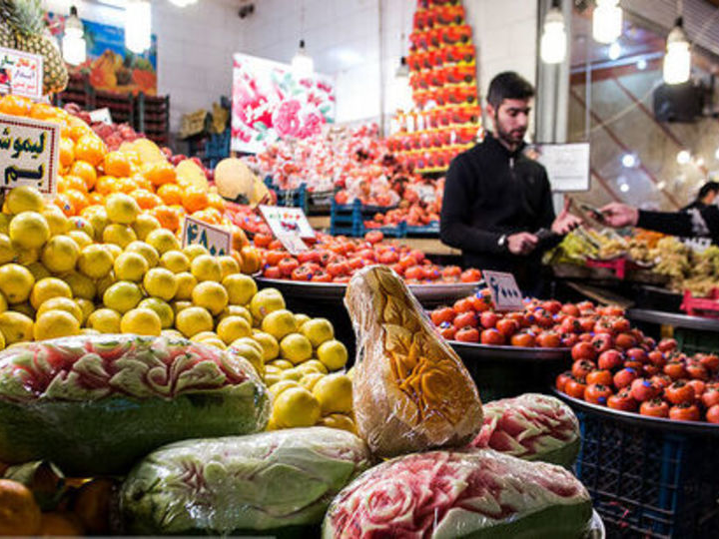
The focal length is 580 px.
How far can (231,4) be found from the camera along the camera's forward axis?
1076 cm

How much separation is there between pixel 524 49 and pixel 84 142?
5.16m

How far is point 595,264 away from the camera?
4.59 meters

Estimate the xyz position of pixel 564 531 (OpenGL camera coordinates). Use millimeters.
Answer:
(332, -423, -931)

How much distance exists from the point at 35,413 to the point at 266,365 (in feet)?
2.61

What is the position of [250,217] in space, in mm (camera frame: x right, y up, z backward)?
(-691, 332, -3669)

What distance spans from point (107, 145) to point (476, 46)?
15.0ft

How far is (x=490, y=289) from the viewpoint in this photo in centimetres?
253

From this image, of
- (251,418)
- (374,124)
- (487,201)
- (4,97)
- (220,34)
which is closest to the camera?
(251,418)

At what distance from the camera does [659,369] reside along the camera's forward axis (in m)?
2.44

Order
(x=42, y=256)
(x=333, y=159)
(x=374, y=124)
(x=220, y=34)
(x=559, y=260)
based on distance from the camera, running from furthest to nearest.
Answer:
(x=220, y=34) → (x=374, y=124) → (x=333, y=159) → (x=559, y=260) → (x=42, y=256)

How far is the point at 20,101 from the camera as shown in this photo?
9.04ft

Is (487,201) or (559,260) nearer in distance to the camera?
(487,201)

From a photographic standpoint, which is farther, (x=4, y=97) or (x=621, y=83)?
(x=621, y=83)

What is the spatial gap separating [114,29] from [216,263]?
8859 millimetres

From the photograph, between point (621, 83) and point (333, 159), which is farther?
point (621, 83)

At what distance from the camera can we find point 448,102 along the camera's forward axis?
21.5ft

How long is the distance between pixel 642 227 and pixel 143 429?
330cm

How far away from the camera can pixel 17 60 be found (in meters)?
2.90

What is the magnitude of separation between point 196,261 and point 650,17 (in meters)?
7.73

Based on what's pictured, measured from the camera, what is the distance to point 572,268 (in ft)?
14.1

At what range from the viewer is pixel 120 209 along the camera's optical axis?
192cm

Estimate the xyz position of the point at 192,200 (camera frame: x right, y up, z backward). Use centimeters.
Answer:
(-80, 33, -277)
